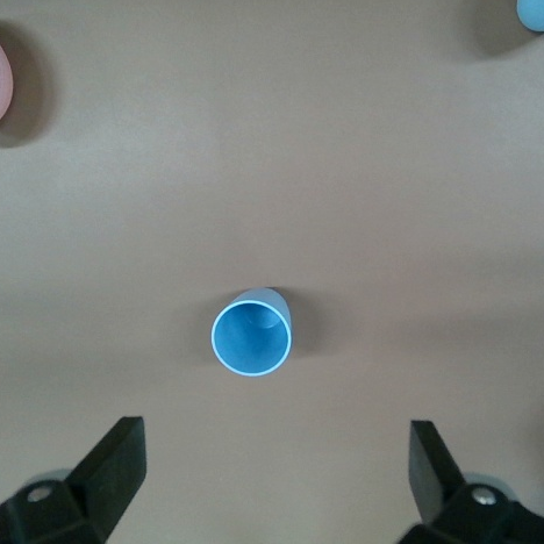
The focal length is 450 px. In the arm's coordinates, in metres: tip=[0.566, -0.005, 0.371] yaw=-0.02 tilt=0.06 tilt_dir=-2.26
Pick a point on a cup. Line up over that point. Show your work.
Cup: at (252, 331)
Spot straight below the gripper: (310, 266)
Error right in the image ≈ -0.067 m
Error up in the image ≈ -0.073 m
Image right, in the arm's axes = (cos(yaw), sin(yaw)) = (cos(-0.02), sin(-0.02)) = (1.000, -0.020)
Image up, in the arm's axes = (-sin(yaw), cos(yaw)) = (0.020, 1.000)
Move = error right · image right + error up · image up = -0.067 · (1.000, -0.020) + (-0.073) · (0.020, 1.000) = (-0.068, -0.072) m
Goal = tip + move = (0.566, -0.005) + (-0.068, -0.072) = (0.498, -0.077) m
Length of the move = √((-0.068)² + (-0.072)²) = 0.099 m
Lined up before the move (within 0.02 m)? 0.099 ≥ 0.02, so no
